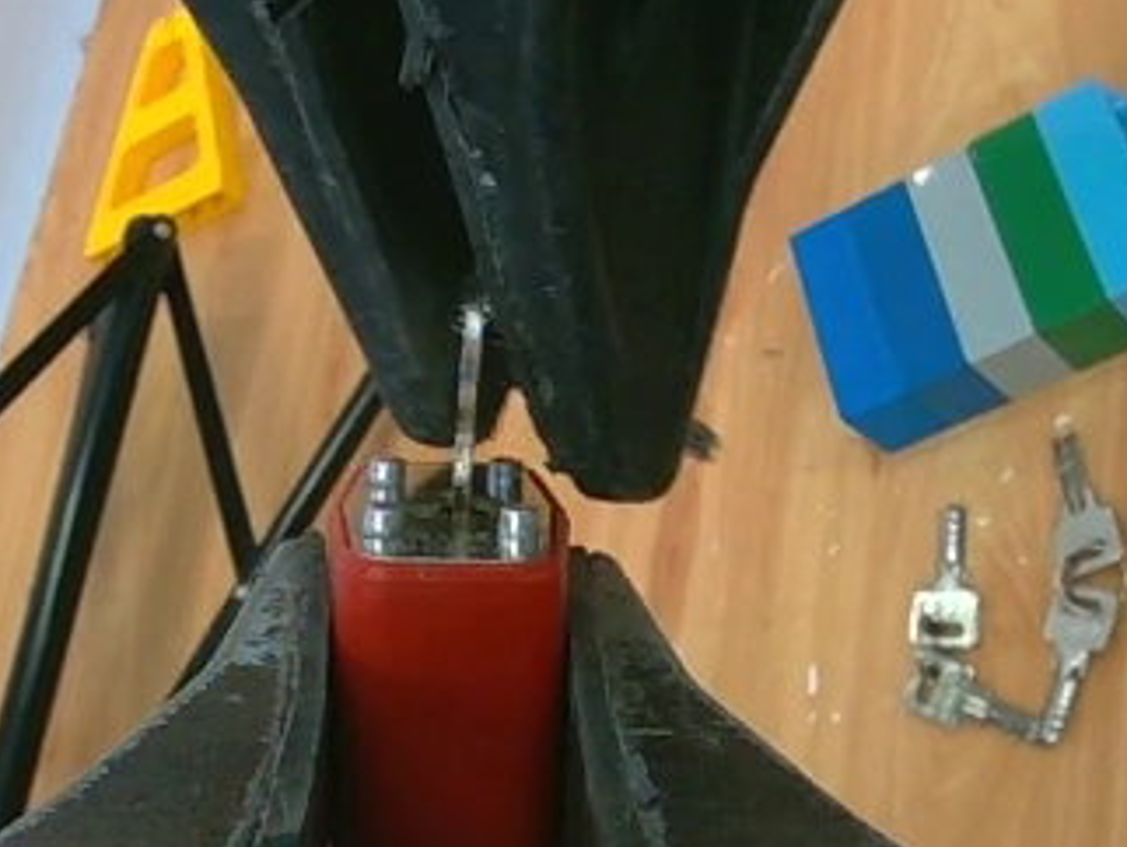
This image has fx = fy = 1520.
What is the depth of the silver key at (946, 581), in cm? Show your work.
True size ≈ 3.9 cm
Edge pixels: (946, 509), (946, 649)
Apparent size = 649 - 509 = 140 px
Distance = focal length * true size / apparent size = 1520 * 3.9 / 140 = 42.3 cm
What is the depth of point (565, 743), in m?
0.113
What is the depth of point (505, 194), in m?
0.107
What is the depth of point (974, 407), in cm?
42.3
